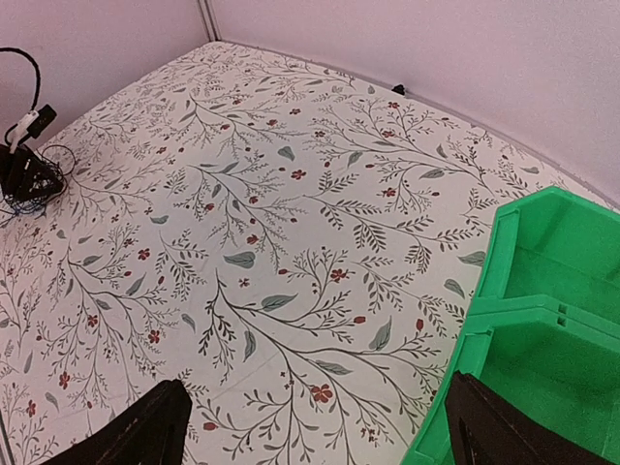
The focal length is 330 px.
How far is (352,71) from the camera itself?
563 mm

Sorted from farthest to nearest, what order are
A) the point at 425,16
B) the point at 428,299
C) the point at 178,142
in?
the point at 178,142 → the point at 425,16 → the point at 428,299

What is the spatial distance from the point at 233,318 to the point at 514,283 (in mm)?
257

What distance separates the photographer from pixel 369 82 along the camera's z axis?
0.501 m

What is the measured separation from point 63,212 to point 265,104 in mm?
367

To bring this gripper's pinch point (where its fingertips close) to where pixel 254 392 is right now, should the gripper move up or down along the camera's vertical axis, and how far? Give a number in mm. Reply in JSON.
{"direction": "down", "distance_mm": 76}

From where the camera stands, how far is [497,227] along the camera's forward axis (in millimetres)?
262

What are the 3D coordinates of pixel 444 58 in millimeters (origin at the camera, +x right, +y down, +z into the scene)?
(193, -250, 410)

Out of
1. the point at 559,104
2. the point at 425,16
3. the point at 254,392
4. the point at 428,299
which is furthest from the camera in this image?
the point at 425,16

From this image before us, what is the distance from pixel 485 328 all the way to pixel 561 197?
0.131 meters

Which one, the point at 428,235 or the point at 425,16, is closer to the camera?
the point at 428,235

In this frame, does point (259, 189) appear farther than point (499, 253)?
Yes

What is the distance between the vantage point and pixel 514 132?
0.397 meters

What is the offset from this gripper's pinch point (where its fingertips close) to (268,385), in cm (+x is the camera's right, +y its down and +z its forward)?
(-3.5, 6.9, 14.7)

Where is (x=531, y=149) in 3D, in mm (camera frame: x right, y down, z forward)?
(313, -115, 388)

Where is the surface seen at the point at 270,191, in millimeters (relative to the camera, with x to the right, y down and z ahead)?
(-46, -45, 372)

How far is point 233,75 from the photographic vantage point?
59.1 centimetres

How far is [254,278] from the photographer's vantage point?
0.303m

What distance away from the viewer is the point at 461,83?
0.415 meters

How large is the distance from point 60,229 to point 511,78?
2.181 ft

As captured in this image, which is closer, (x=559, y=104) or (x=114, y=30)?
(x=559, y=104)

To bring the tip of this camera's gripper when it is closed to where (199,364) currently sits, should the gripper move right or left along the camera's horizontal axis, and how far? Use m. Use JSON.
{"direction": "left", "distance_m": 0.097}

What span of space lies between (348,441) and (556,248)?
0.250 meters

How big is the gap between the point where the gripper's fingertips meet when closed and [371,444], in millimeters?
155

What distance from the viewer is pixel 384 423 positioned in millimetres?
210

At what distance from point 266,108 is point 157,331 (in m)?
0.363

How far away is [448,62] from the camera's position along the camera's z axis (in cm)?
40.8
